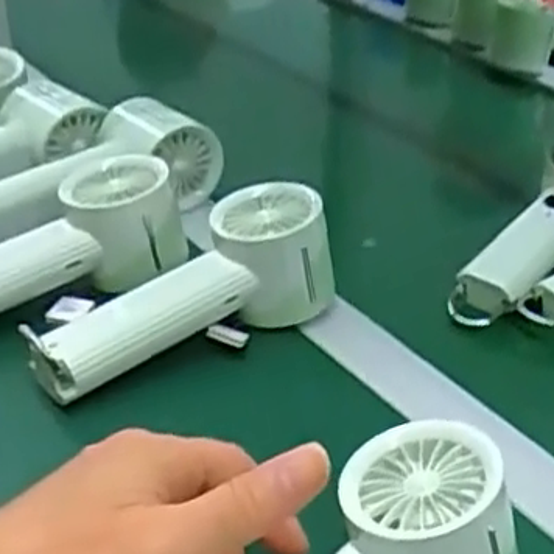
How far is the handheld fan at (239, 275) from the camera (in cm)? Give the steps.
Opposite edges: (17, 330), (327, 222)
Real span ~ 18.0 cm
Span in pixels = sqrt((327 - 17)**2 + (330 - 222)**2) = 328 px
Focal length ~ 970 px
Distance = focal length * real span / span in pixels = 970 * 18.0 / 328 = 53.2 cm
